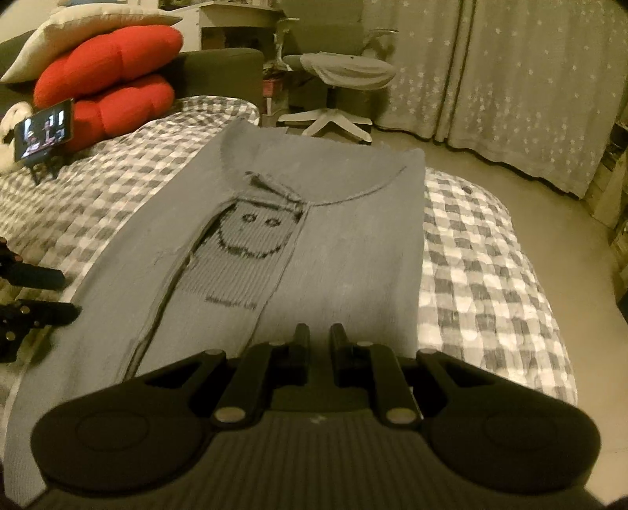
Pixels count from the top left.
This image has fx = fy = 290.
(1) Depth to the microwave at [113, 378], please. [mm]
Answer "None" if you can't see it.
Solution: None
(2) Tell me if the swivel chair is beyond 2400 millimeters from the camera. Return a boolean. Answer "None" if you can't see it.
Solution: false
(3) Is a checked bedspread visible? Return a boolean.
Solution: true
(4) Quick check: how far is the point at [130, 435] from the point at [82, 369] in mm?
Solution: 145
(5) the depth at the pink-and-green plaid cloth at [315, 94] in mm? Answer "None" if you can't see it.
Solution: None
